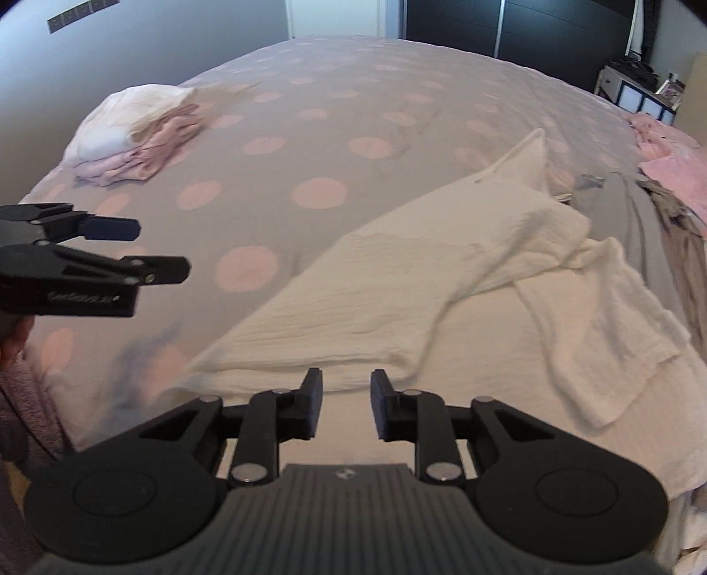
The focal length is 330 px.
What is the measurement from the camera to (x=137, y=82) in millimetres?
1318

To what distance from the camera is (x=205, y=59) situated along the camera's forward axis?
64.28 inches

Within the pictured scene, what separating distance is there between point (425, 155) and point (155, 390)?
19.87 inches

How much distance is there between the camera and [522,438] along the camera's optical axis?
7.0cm

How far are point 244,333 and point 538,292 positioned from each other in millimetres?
296

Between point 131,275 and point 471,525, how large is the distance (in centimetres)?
18.4

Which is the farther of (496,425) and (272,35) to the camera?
(272,35)

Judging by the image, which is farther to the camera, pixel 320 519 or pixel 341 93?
pixel 341 93

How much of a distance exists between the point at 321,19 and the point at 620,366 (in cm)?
289.5

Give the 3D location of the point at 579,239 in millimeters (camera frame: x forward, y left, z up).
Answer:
(306, -266, 68)

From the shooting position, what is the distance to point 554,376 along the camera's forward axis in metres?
0.259

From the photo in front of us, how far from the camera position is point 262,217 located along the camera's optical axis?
1.337 feet

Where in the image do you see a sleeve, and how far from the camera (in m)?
[610, 327], 0.256 m

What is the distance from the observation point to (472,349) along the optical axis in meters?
0.291

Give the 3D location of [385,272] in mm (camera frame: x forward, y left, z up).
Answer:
(334, -40, 27)

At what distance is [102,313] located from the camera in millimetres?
132

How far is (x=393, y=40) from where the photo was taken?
1173 mm

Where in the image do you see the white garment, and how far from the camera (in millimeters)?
(398, 301), 312 millimeters

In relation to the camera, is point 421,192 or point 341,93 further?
point 341,93
